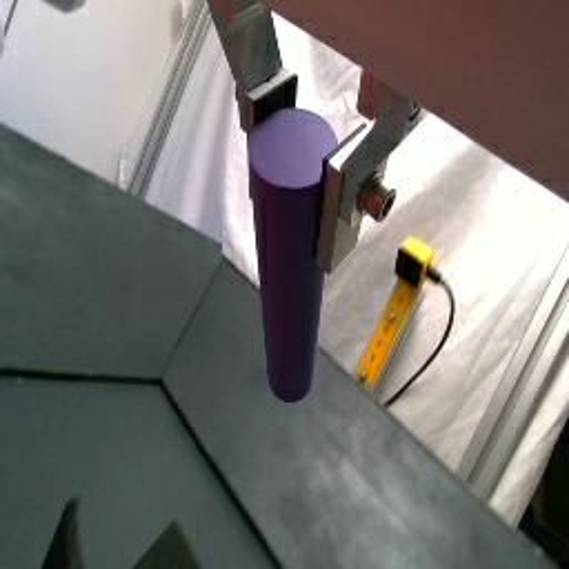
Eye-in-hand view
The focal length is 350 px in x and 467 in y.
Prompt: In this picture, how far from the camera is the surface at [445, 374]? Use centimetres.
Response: Roughly 52.3 centimetres.

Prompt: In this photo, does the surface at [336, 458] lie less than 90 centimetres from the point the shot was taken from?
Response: yes

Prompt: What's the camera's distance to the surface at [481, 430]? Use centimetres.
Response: It's about 45.4 centimetres away.

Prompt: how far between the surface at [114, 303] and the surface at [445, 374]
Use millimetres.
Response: About 484 millimetres.

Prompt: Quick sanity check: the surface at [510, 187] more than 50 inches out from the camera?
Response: no

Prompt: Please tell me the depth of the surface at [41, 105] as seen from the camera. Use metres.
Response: Maybe 0.829 metres.

